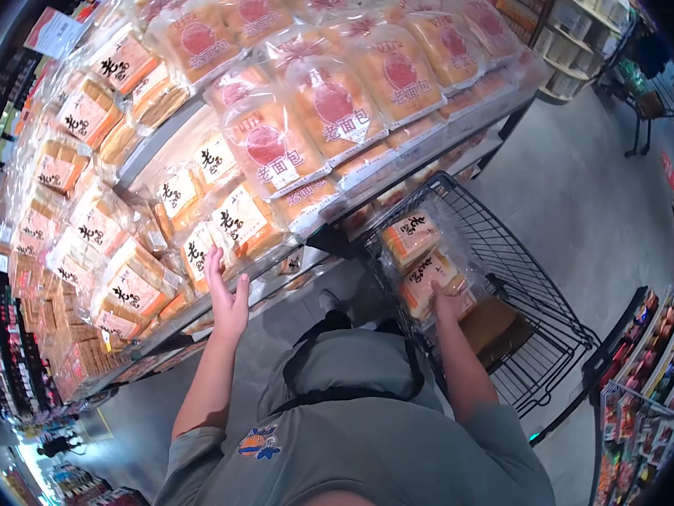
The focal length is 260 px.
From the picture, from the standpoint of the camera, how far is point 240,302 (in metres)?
0.414

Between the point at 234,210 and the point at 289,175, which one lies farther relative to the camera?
the point at 234,210

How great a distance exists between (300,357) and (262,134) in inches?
15.73

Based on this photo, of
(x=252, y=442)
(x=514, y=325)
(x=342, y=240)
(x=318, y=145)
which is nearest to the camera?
(x=252, y=442)

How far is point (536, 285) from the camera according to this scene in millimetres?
628

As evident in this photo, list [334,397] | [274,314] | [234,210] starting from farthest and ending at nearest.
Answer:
[274,314], [234,210], [334,397]

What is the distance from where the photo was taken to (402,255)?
0.805 metres

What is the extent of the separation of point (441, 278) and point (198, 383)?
61.6cm

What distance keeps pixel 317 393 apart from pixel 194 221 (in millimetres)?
581

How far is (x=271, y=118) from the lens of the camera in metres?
0.408

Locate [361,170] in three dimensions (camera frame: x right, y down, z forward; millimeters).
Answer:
(52, -174, 525)

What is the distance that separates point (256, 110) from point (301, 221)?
0.817ft

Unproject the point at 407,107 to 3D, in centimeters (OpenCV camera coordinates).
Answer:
(13.6, -27.4, 42.2)

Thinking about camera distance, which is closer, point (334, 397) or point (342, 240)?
point (334, 397)

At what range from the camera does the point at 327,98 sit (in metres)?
0.379

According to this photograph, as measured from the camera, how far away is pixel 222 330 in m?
0.403

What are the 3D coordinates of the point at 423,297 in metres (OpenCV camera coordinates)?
(0.241, 0.121, 0.684)

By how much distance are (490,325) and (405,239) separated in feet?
1.327

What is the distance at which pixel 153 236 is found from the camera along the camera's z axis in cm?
62.0

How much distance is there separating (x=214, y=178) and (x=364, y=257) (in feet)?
1.554

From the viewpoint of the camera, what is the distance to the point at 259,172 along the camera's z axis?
0.446 meters

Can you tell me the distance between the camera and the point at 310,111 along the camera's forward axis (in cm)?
40.7
